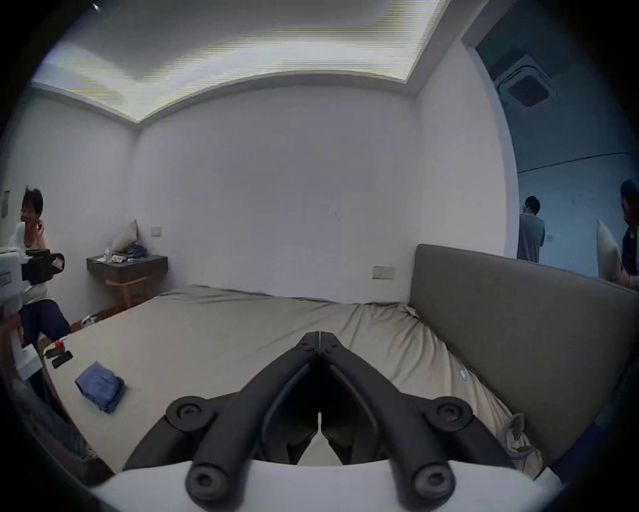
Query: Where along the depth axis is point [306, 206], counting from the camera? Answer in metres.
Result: 1.39
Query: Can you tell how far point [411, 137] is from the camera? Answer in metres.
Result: 1.26
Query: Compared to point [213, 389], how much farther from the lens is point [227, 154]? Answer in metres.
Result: 0.88
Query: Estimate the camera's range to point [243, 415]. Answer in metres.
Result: 0.04
